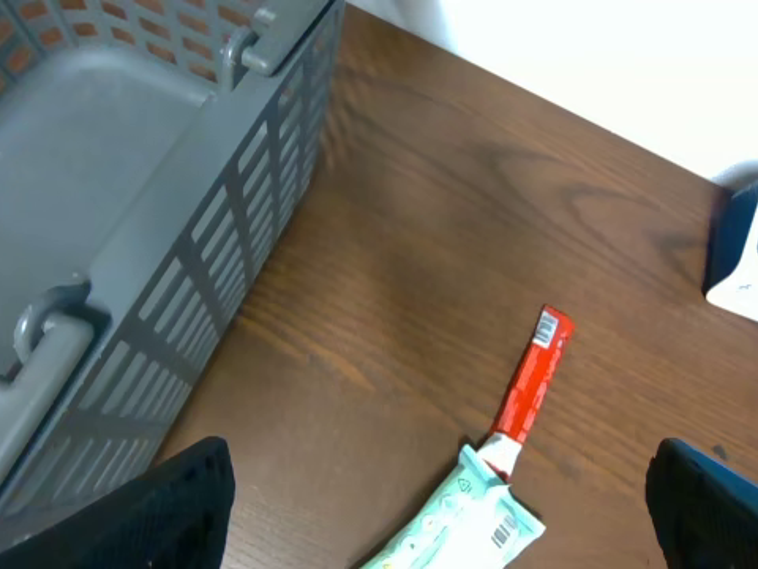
Please estimate how far the pale green pouch located at (x=469, y=531) lies ahead of the gripper tips along its pointing axis.
[A] 12.1 cm [B] 27.1 cm [C] 40.6 cm [D] 18.1 cm
D
In the tool frame, what's the up/down move from the current aim to the pale green pouch located at (x=469, y=531)?
[A] up: 24.8 cm [B] down: 24.8 cm
B
Lateral shift needed to align the end effector with the pale green pouch located at (x=469, y=531)?
[A] right: 2.4 cm [B] left: 2.4 cm
A
